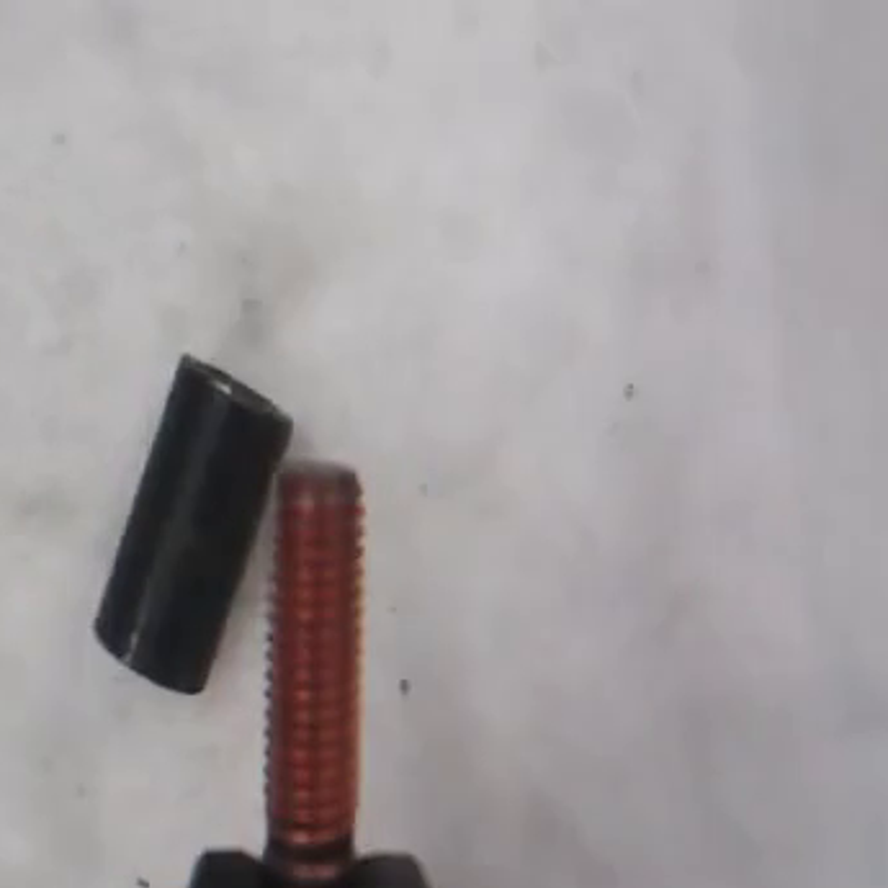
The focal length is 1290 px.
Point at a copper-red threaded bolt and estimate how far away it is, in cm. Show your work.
Pixel: (317, 521)
Endpoints: (310, 876), (320, 465)
Size in the image = sqrt((320 - 310)^2 + (876 - 465)^2) = 411 px
True size ≈ 3.6 cm
Depth = focal length * true size / size in the image = 1290 * 3.6 / 411 = 11.3 cm
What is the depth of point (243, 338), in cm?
16.3
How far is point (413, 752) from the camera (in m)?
0.180
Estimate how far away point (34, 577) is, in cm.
17.4
